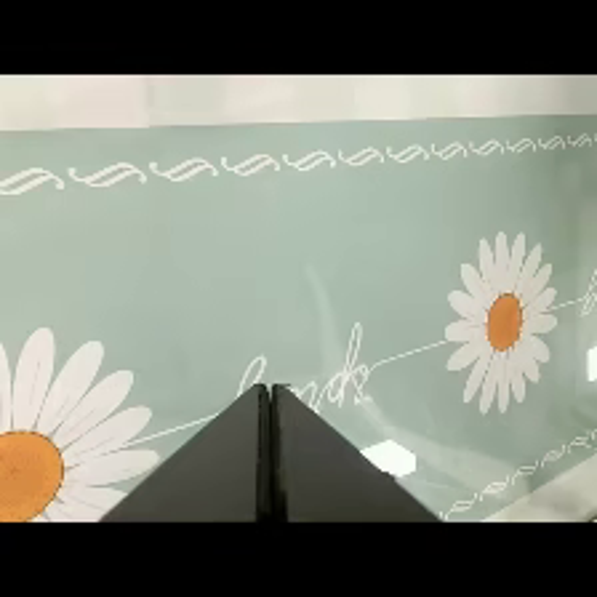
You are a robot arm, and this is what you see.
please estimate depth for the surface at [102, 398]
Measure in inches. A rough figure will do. 10in
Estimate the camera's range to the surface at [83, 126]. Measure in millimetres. 251mm
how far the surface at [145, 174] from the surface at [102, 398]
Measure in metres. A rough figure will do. 0.10m
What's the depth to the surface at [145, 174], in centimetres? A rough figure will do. 27cm
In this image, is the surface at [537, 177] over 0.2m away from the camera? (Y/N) Y
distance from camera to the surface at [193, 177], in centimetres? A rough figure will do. 28cm
